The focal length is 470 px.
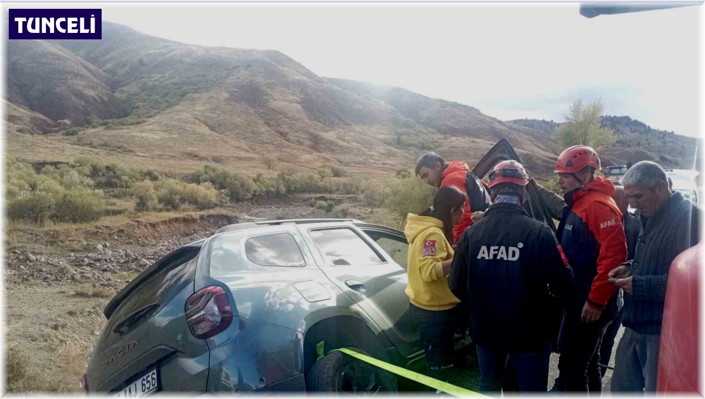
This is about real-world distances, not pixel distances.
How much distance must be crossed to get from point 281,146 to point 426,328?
184ft

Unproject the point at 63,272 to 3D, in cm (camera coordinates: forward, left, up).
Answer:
(1030, 638, -161)

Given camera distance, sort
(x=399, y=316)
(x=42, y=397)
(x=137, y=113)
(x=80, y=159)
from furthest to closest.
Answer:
1. (x=137, y=113)
2. (x=80, y=159)
3. (x=42, y=397)
4. (x=399, y=316)

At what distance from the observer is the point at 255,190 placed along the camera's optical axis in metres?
26.1

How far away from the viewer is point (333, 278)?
10.2 feet

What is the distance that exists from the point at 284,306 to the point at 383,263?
1.30 meters

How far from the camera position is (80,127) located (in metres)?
54.6

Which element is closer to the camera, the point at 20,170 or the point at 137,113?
the point at 20,170

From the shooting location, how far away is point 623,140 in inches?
1608

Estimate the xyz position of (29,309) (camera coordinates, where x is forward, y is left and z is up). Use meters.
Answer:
(7.48, 5.18, -1.76)

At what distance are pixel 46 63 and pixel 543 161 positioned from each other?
221ft

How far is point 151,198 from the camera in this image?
19.2 m

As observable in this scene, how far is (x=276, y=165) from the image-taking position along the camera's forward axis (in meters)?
43.9

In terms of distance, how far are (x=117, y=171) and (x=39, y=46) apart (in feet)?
188

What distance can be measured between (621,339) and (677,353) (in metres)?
1.61

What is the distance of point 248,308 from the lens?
251 centimetres

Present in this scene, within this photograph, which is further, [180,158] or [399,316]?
[180,158]

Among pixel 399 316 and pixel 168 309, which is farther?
pixel 399 316

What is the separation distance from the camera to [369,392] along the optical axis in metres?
2.82

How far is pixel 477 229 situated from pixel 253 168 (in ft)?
127

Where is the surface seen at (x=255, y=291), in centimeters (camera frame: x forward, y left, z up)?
(261, 54, -51)

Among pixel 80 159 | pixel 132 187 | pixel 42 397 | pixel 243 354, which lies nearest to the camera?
pixel 243 354

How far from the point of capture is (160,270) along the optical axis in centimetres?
329
